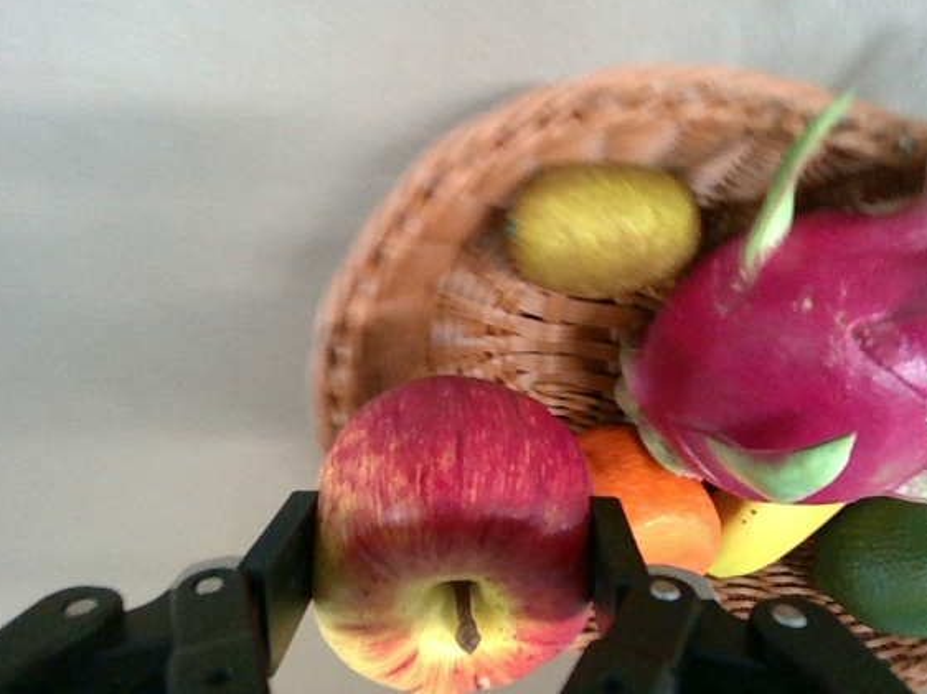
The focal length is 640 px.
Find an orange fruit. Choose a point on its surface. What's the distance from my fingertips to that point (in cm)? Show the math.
Where the fingertips would meet: at (454, 547), depth: about 16.4 cm
Orange fruit: at (672, 513), depth: about 24.0 cm
Forward = object depth - fingertip depth = 24.0 - 16.4 = 7.6 cm
Right of the fingertips: about 7.7 cm
Down from the fingertips: about 1.6 cm
Straight-line distance = sqrt(forward^2 + right^2 + down^2) = sqrt(7.6^2 + 7.7^2 + 1.6^2) = 10.9 cm
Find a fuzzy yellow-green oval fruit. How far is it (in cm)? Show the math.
Location: (597, 231)
Edges: (510, 230), (700, 230)
Apparent size = 700 - 510 = 190 px
True size: about 6.4 cm
Depth = focal length * true size / apparent size = 640 * 6.4 / 190 = 21.6 cm
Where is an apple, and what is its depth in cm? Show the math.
Location: (454, 577)
Edges: (318, 532), (588, 537)
Apparent size = sqrt((588 - 318)^2 + (537 - 532)^2) = 270 px
True size: about 5.8 cm
Depth = focal length * true size / apparent size = 640 * 5.8 / 270 = 13.7 cm
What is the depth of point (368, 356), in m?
0.232
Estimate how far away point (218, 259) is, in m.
0.280
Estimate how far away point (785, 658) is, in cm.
9.6
